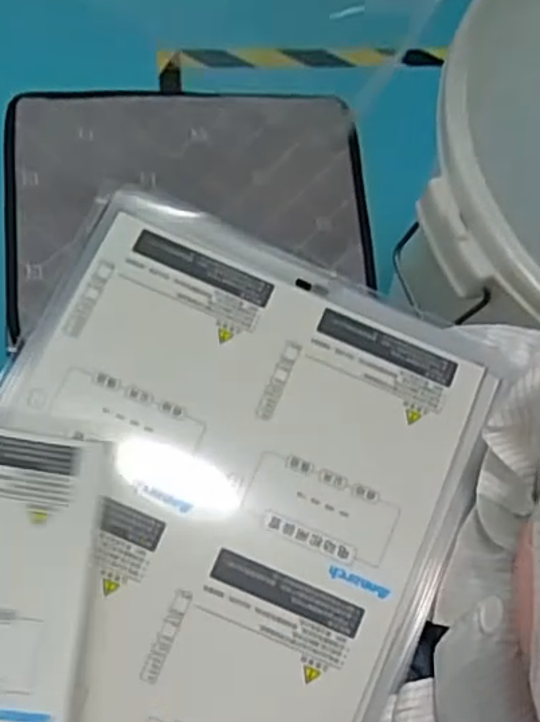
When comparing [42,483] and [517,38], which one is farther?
[517,38]

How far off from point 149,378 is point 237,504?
10.3 centimetres

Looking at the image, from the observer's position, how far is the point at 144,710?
458 millimetres

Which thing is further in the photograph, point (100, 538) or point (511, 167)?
point (511, 167)

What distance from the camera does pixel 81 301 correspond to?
542mm

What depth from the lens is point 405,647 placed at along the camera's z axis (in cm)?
49.2

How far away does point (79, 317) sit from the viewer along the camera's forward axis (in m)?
0.54

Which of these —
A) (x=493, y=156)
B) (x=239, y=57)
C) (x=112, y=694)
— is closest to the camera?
(x=112, y=694)

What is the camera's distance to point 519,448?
0.47 meters

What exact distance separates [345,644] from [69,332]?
0.27 meters

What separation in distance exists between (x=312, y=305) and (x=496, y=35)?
418mm

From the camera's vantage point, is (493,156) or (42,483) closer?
(42,483)

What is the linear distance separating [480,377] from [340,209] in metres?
0.31

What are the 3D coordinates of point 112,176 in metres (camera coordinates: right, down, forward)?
(-0.150, -0.167, 0.790)

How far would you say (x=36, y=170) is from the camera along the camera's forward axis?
0.79 meters

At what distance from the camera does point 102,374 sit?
52.2cm

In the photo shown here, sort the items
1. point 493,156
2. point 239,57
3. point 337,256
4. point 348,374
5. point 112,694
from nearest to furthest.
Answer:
point 112,694 → point 348,374 → point 337,256 → point 493,156 → point 239,57

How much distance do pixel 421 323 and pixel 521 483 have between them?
159 millimetres

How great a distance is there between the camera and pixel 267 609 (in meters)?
0.48

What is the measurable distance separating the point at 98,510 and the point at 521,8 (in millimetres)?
634

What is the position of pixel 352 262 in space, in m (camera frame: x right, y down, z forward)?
(0.079, -0.089, 0.806)

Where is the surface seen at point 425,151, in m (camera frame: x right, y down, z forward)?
(0.168, -0.221, 0.941)

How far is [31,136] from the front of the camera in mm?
796
